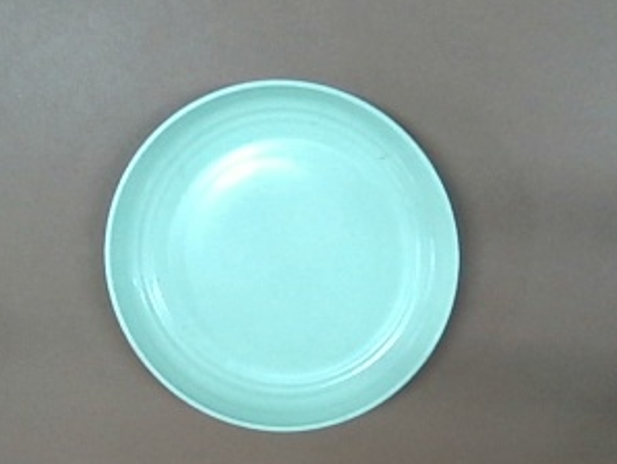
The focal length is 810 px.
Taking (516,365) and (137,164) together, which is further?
(516,365)

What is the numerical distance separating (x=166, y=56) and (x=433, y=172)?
0.536 feet

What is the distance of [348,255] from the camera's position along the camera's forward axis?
0.472 m

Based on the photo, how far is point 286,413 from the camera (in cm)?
47.3

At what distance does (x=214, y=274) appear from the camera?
0.477 m

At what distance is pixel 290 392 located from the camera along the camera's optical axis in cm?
47.7

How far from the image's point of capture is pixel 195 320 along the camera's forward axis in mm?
480

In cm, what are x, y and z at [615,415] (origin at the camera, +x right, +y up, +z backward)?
(19.1, -11.3, -48.2)

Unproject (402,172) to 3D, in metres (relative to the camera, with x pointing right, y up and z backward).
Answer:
(0.053, 0.032, -0.456)

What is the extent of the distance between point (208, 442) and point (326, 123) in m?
0.208

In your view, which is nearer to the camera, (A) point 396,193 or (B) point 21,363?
(A) point 396,193

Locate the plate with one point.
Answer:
[282,257]

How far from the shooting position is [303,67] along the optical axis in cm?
46.6

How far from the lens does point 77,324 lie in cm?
48.9

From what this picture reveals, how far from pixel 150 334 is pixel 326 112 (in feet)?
0.534

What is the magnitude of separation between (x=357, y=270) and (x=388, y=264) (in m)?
0.018

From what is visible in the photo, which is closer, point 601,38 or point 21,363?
point 601,38

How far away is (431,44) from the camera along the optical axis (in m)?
0.461
